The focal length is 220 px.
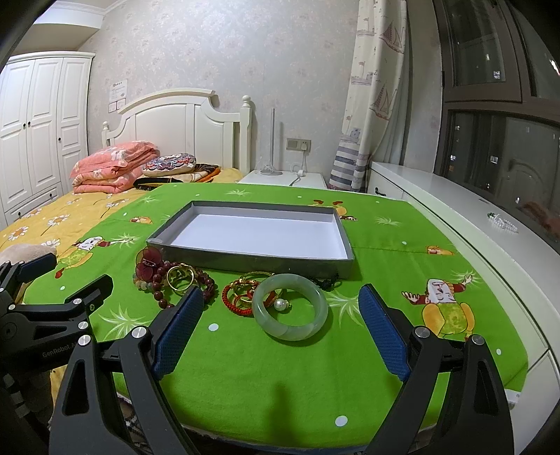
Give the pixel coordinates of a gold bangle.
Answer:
(180, 277)

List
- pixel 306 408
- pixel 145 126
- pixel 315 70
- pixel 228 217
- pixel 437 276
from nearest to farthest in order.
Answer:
pixel 306 408
pixel 437 276
pixel 228 217
pixel 315 70
pixel 145 126

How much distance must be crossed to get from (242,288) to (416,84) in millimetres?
1237

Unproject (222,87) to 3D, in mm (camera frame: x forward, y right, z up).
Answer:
(1307, -445, 1068)

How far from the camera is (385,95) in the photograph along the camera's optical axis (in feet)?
2.592

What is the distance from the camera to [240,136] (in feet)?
4.730

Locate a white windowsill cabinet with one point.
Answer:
(473, 217)

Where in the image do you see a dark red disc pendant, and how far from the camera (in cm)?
[149, 264], 24.3 cm

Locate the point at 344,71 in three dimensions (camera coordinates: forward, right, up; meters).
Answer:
(1.172, 0.439, 1.129)

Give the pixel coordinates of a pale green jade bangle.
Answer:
(289, 306)

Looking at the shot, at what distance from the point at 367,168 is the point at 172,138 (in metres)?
1.468

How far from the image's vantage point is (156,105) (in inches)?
52.49

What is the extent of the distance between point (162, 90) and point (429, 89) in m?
1.860

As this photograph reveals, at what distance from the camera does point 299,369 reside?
0.164 metres

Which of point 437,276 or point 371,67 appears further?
point 371,67

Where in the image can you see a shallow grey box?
[245, 261]

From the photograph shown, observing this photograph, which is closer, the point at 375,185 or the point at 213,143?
the point at 375,185

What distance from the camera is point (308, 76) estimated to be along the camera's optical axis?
1225 millimetres

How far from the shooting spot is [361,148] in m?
0.954

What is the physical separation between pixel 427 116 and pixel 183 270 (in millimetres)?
1264

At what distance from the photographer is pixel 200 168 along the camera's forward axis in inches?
52.89

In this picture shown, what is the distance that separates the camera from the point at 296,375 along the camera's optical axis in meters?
0.159
